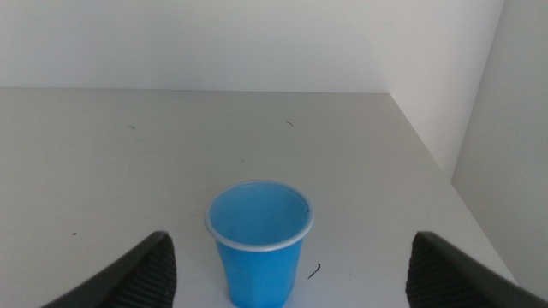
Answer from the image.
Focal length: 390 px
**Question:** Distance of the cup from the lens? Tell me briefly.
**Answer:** Roughly 0.293 m from the viewpoint.

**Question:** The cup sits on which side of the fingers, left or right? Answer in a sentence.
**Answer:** The answer is left.

